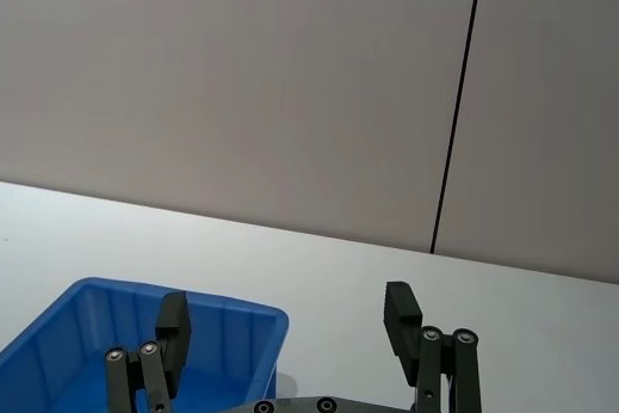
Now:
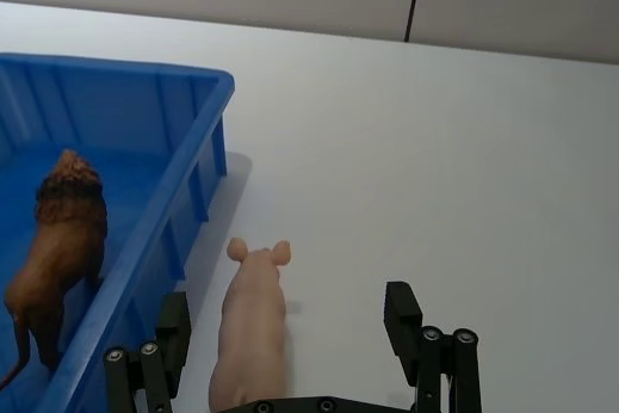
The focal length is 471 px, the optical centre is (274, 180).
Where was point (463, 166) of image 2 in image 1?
[494, 398]
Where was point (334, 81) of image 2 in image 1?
[369, 294]
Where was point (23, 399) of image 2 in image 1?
out of view
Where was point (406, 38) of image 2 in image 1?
[431, 249]
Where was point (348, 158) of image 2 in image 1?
[386, 383]
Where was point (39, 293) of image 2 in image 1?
out of view
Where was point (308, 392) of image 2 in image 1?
out of view
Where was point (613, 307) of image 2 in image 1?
out of view
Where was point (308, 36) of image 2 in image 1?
[343, 243]
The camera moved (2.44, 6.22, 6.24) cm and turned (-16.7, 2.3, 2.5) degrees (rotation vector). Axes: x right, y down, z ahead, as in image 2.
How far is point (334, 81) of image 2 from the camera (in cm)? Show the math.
Match in image 1: (369, 294)
Lens distortion: small
With the camera's turn undone = (369, 294) rotated by (16.7, -2.3, -2.5) degrees = (349, 151)
Shift in y = 151 − 81 = 70 px
Pixels from centre = 151 − 180 = -29 px
Depth = (focal length × move down − pixels from centre × move ahead) / shift = (471 × 6.22 − (-29) × 6.24) / 70 = (2929.62 − (-180.96)) / 70 = 3110.58 / 70 = 44.4 cm
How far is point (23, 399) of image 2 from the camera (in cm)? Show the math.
Match in image 1: out of view, so can't triangulate
Depth ≈ 21.6 cm
